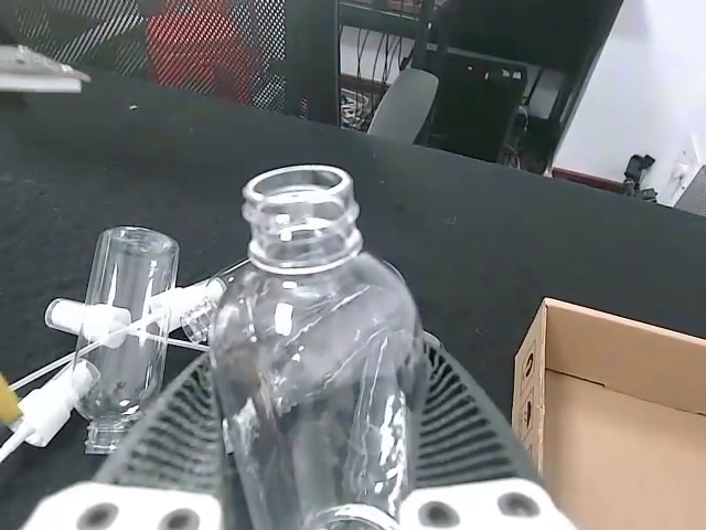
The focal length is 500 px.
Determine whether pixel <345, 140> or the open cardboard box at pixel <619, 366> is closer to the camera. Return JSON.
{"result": "open cardboard box at pixel <619, 366>"}

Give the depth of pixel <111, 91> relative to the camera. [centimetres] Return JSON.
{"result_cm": 48.7}

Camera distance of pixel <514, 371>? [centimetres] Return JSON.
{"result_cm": 28.3}

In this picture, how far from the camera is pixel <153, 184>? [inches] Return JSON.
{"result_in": 15.1}

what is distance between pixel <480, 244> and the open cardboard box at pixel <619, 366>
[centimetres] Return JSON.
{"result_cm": 11.9}

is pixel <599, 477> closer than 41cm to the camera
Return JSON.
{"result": true}

